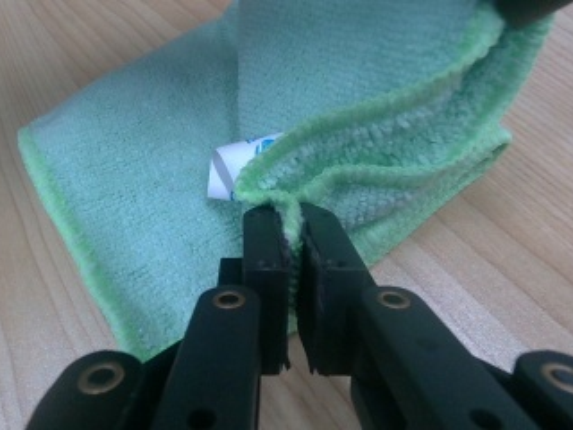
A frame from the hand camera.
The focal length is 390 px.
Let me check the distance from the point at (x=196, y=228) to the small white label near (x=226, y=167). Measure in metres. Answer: About 0.019 metres
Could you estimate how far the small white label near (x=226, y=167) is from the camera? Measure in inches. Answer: About 4.3 inches
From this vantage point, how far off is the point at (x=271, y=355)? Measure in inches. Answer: About 3.1 inches
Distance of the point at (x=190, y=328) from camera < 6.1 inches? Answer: Yes
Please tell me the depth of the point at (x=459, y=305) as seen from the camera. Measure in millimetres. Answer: About 110 millimetres
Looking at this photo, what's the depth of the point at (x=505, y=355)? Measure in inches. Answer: About 4.0 inches
